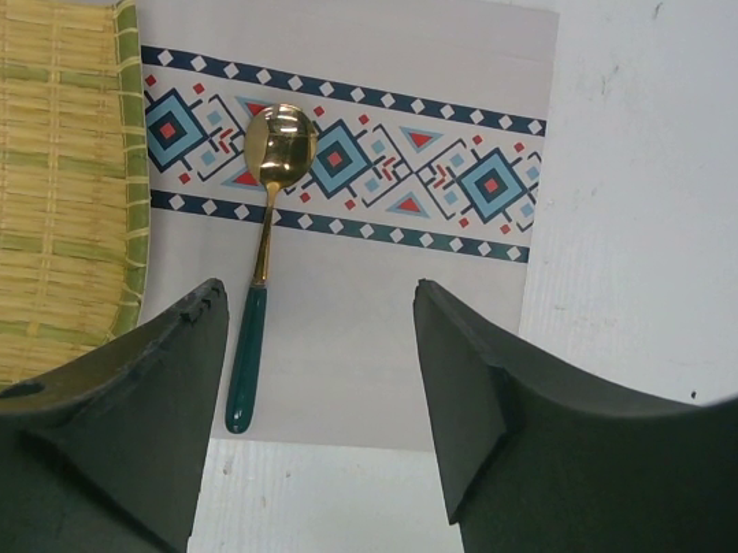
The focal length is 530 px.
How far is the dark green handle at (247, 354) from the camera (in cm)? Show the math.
True span ≈ 8.5 cm
Edges: (236, 433), (257, 287)
Span in pixels = sqrt((257 - 236)^2 + (433 - 287)^2) = 148 px
Distance from the camera = focal length * true span / span in pixels = 530 * 8.5 / 148 = 30.4 cm
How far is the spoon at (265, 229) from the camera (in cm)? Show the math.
True span ≈ 18.5 cm
Edges: (232, 431), (286, 104)
Span in pixels = sqrt((286 - 232)^2 + (431 - 104)^2) = 331 px
Distance from the camera = focal length * true span / span in pixels = 530 * 18.5 / 331 = 29.6 cm
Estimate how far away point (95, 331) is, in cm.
27.6
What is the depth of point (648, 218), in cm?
34.0
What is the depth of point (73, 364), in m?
0.09
